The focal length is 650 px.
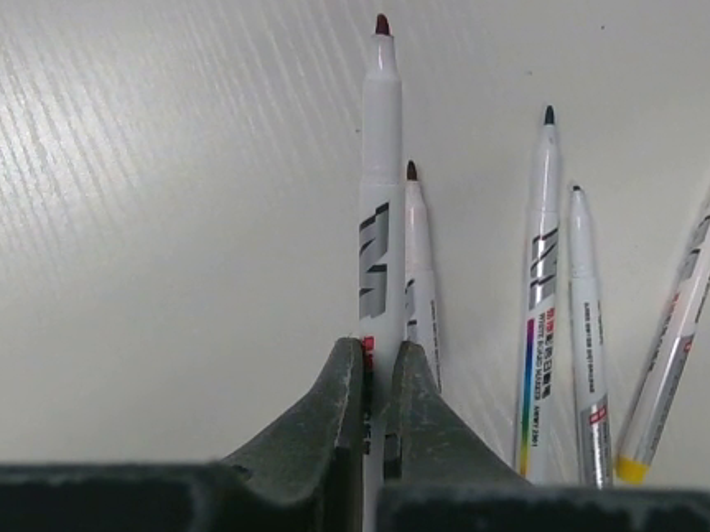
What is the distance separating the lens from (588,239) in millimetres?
212

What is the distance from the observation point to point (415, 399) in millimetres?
105

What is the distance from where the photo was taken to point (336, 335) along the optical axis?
0.210m

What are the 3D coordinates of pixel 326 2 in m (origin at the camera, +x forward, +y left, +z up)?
(0.209, 0.009, 0.084)

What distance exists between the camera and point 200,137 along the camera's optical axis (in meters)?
0.207

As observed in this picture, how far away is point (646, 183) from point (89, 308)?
0.617ft

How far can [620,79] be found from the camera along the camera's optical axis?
8.56 inches

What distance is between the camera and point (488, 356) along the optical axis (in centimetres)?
21.4

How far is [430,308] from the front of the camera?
0.683 feet

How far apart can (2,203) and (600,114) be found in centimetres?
19.3

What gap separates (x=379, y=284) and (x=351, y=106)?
9.3 cm

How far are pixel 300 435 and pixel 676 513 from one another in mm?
66

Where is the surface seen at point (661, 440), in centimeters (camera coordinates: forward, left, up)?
(21.9, -10.9, -6.2)

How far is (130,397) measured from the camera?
0.205 meters

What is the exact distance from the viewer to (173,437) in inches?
8.12

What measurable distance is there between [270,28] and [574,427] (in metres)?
0.166

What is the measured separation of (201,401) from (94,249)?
5.7 cm

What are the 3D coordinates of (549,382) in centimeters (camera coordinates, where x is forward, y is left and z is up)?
(21.0, -6.5, -3.9)
